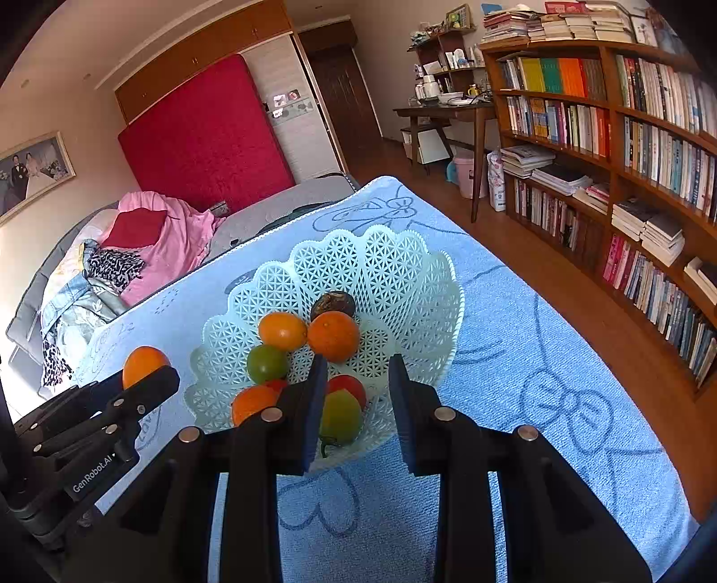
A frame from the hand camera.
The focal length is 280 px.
The floor @ (516, 238) is at a depth of 4.5 ft.
The estimated depth of the point at (478, 141) from the camera is 4.3 ft.
The z-distance from the camera to the point at (494, 153) is 4.6 ft.
Of the pair the point at (170, 201) and the point at (538, 243), the one farther out is the point at (170, 201).
